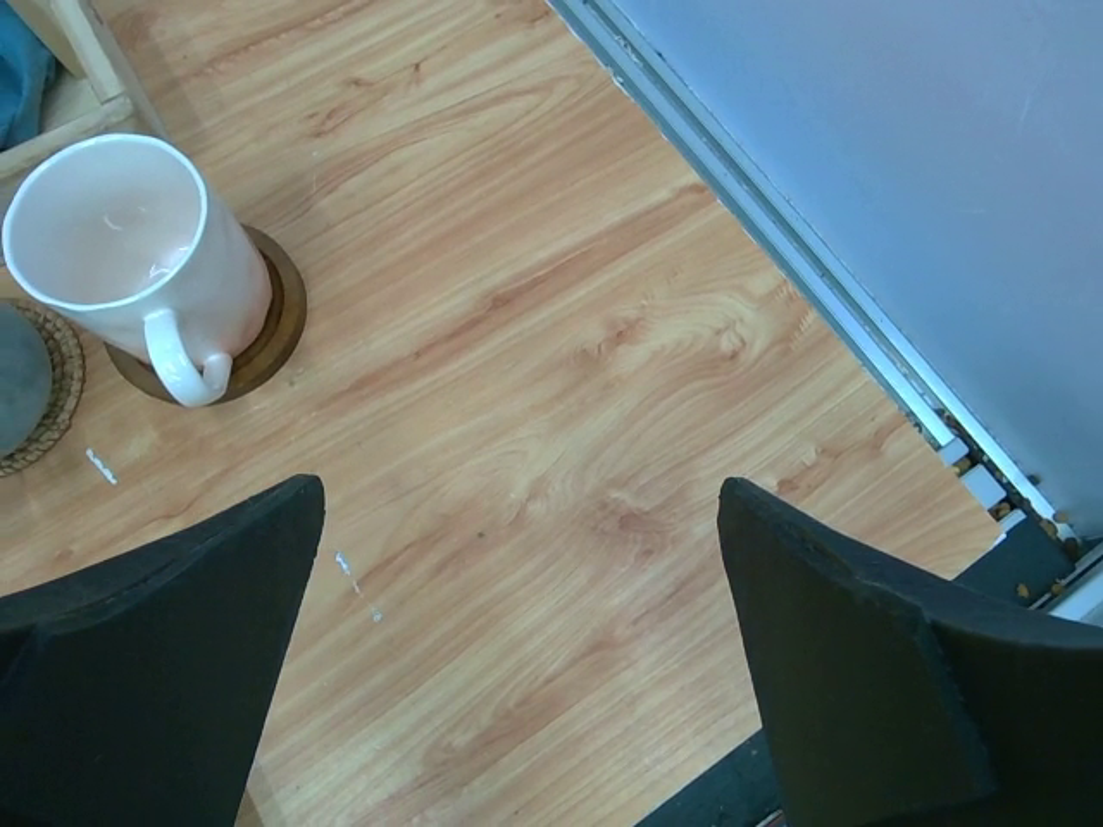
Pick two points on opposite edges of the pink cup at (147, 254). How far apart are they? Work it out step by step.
True span ≈ 8.3 cm
Edge pixels: (91, 332), (202, 178)
Span in the image = √((202 − 91)² + (332 − 178)²) = 190 px
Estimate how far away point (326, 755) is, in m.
0.312
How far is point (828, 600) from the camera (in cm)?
9.4
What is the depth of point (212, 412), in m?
0.362
